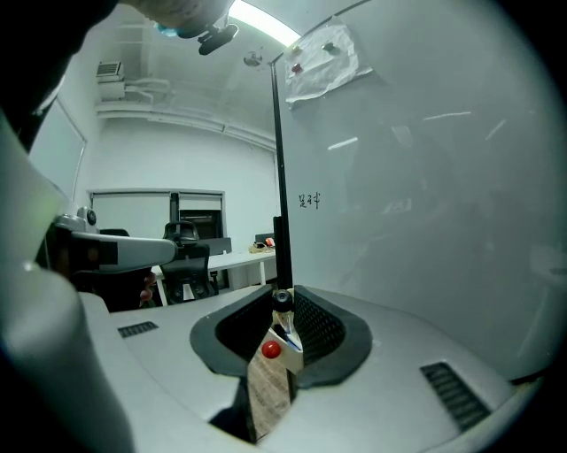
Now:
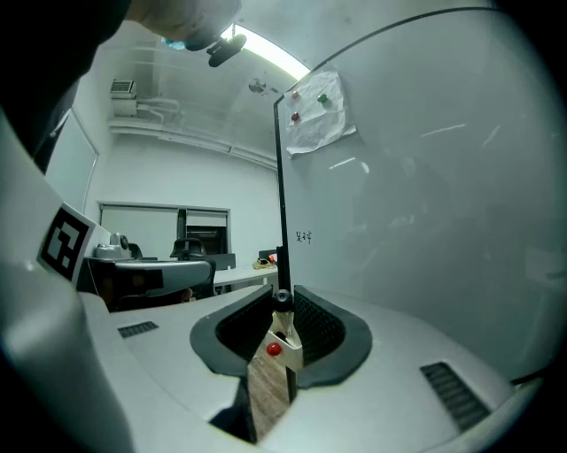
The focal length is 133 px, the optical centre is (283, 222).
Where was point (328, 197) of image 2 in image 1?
[342, 146]
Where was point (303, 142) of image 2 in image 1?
[307, 90]
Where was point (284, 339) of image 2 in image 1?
[284, 337]
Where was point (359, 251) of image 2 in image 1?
[388, 215]
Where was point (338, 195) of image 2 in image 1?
[357, 142]
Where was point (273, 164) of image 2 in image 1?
[270, 144]
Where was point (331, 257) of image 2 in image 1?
[348, 226]
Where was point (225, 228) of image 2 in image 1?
[220, 212]
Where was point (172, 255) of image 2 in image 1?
[163, 239]
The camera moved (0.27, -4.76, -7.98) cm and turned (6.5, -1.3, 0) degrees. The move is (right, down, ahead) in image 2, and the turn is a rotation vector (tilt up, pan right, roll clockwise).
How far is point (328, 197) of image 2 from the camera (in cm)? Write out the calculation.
Same point in image 1: (342, 146)
Lens distortion: too large to triangulate
Depth ≈ 28.0 cm
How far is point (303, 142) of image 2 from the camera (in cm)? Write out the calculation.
Same point in image 1: (307, 90)
Lens distortion: too large to triangulate
Depth ≈ 33.3 cm
